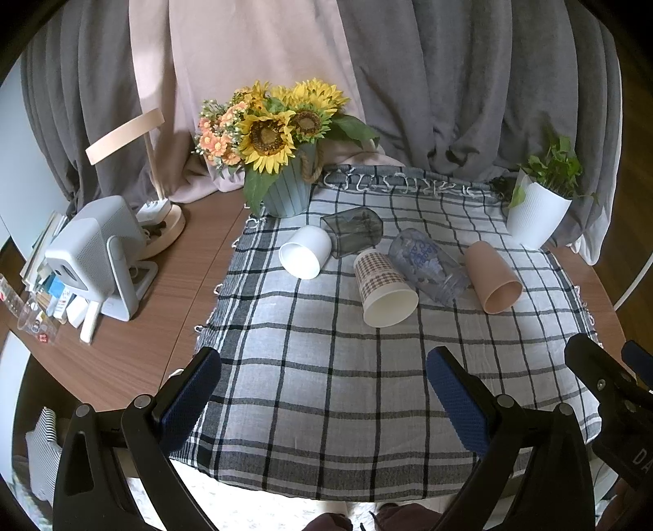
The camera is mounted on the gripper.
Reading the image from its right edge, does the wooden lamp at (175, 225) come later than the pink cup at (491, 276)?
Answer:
yes
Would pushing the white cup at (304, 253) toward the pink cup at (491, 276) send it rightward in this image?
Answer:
yes
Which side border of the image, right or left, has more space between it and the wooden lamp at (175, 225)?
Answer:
right
